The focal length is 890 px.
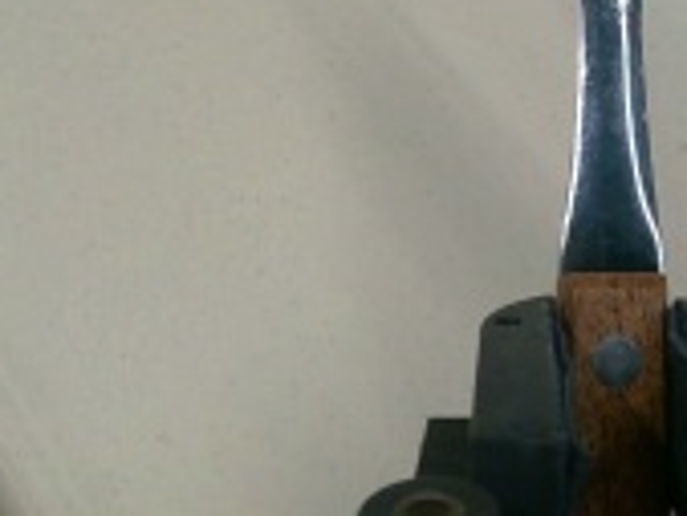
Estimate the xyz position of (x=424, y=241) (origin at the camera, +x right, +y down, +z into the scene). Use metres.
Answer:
(0.016, -0.003, 0.175)

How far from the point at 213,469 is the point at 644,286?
0.343 ft

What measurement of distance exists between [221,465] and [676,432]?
0.347 ft

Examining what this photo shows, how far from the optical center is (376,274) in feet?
0.57

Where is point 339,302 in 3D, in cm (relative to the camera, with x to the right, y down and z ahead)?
(0.0, 0.9, 17.5)

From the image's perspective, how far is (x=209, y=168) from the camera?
0.635ft

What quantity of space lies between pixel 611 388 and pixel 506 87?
10.9 centimetres

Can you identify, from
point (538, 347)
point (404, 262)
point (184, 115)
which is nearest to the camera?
point (538, 347)

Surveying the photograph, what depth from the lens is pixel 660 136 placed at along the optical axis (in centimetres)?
17.0

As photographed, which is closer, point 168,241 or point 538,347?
point 538,347

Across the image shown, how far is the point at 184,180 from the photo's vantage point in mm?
194

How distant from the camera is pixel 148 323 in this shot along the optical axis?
0.18 m

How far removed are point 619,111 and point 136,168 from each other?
0.13 meters

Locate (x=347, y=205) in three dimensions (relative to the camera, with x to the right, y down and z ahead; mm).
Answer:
(2, -10, 182)

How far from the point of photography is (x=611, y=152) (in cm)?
9.1

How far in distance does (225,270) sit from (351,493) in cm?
5.2

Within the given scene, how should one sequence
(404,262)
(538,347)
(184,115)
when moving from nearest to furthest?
(538,347) < (404,262) < (184,115)

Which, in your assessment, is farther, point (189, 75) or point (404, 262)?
point (189, 75)

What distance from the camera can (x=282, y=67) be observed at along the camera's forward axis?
198 mm

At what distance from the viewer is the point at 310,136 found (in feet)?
0.62

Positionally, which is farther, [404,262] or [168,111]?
[168,111]

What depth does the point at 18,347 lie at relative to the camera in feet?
0.62

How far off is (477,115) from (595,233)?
0.10 metres
